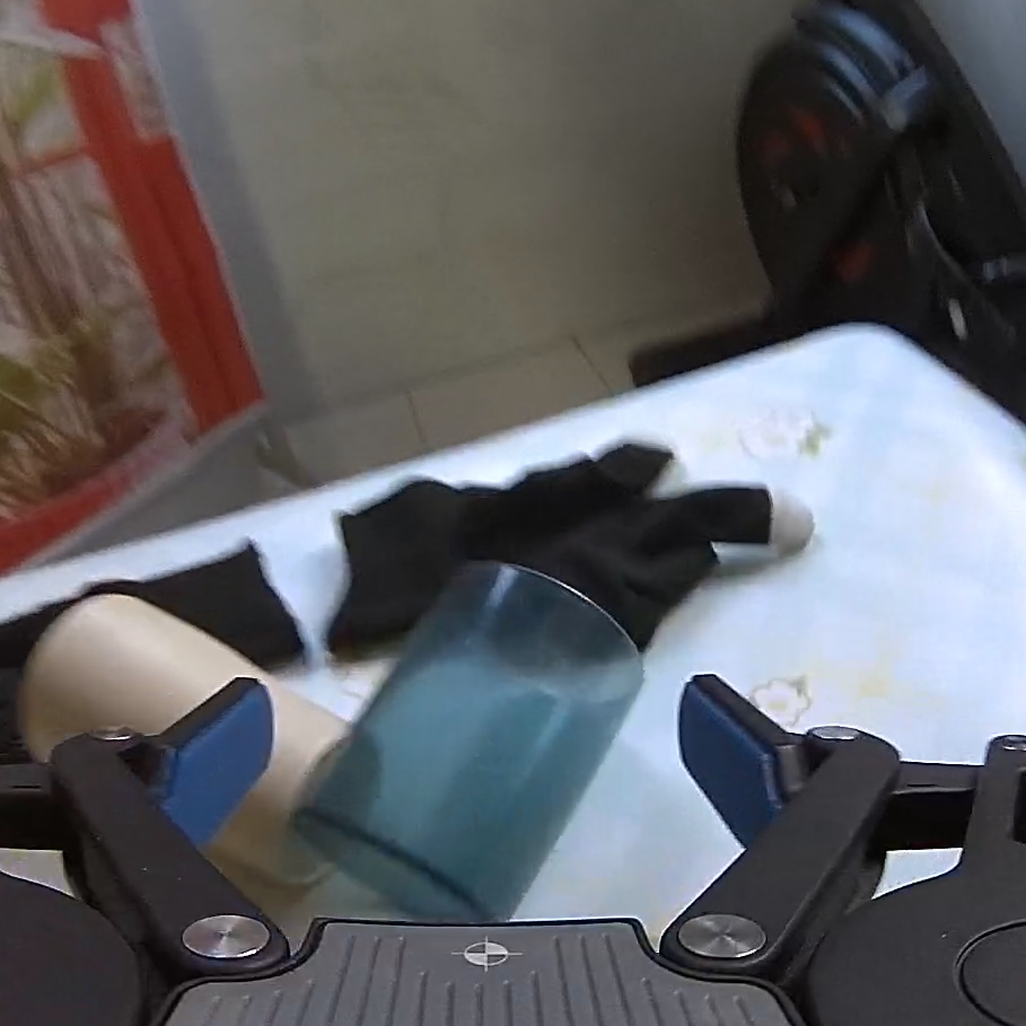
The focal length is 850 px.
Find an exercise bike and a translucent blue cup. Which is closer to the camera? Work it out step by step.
Exercise bike: at (887, 204), depth ≈ 87.1 cm
Translucent blue cup: at (461, 775), depth ≈ 20.1 cm
Depths: 20.1 < 87.1
Answer: translucent blue cup
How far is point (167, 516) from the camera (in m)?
1.033
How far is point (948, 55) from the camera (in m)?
0.716
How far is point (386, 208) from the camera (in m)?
1.236
